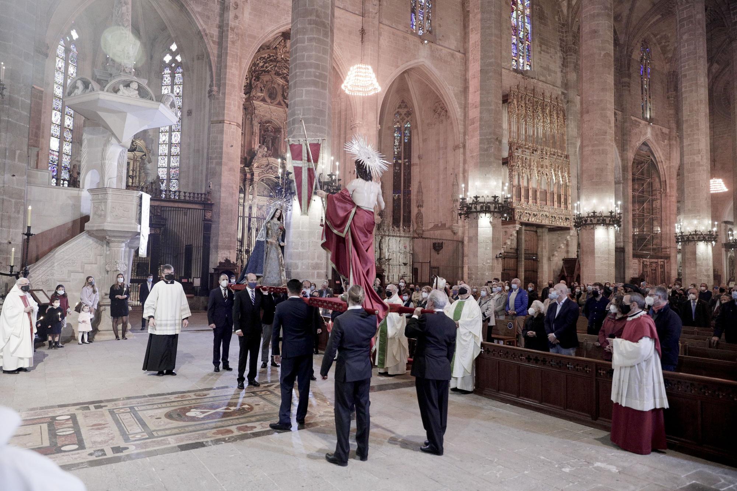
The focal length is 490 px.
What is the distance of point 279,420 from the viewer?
534cm

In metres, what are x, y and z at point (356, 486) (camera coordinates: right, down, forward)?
(-0.10, 1.92, 3.85)

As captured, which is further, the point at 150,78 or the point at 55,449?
the point at 150,78

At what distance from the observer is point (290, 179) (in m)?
12.6

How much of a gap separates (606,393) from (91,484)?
525 cm

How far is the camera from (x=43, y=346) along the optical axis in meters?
10.0

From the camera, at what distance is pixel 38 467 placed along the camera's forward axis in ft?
3.55

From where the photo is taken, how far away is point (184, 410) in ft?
18.7

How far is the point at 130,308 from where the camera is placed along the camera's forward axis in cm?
1839

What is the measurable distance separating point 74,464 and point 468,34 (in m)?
24.1

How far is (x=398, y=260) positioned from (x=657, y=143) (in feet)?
66.3

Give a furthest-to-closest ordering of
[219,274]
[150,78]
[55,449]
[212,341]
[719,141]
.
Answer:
[719,141] > [150,78] > [219,274] > [212,341] > [55,449]

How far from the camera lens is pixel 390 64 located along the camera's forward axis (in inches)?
842

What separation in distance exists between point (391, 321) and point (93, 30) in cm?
2045

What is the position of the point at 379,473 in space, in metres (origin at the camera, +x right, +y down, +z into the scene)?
(0.09, 1.96, 4.16)

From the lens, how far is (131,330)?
12.9 meters

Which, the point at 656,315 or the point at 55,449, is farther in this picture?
the point at 656,315

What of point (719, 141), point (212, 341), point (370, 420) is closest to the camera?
point (370, 420)

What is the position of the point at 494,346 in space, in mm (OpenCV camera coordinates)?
(1841, 1467, 7082)

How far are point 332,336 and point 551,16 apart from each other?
91.4 feet

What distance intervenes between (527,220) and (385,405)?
17.3m

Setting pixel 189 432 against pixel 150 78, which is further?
pixel 150 78

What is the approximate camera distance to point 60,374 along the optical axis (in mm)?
7414
